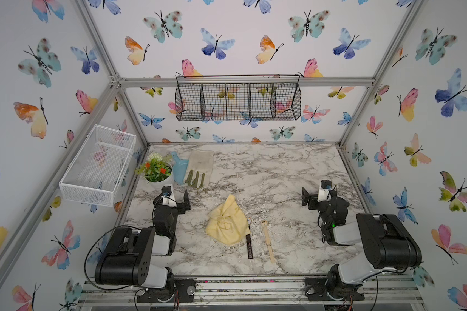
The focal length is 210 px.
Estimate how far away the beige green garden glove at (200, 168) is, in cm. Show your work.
Endpoints: (189, 167), (211, 170)
True size: about 11.9 cm
Apparent size = sqrt((211 - 189)^2 + (170 - 167)^2) = 22 px
Depth = focal length * true size / apparent size = 210 * 11.9 / 22 = 113.6 cm
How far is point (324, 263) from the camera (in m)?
0.821
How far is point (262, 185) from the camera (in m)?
1.051
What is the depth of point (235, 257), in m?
0.832
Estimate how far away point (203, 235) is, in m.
0.887
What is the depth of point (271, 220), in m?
0.933
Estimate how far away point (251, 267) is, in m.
0.812
